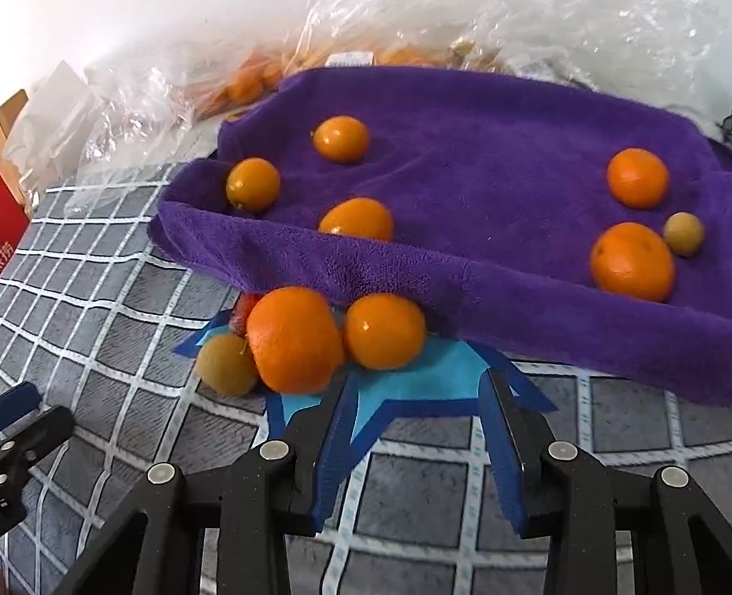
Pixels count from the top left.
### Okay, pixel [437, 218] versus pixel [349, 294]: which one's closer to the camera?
pixel [349, 294]

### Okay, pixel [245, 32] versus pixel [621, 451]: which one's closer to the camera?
pixel [621, 451]

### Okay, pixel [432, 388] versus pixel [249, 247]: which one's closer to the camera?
pixel [432, 388]

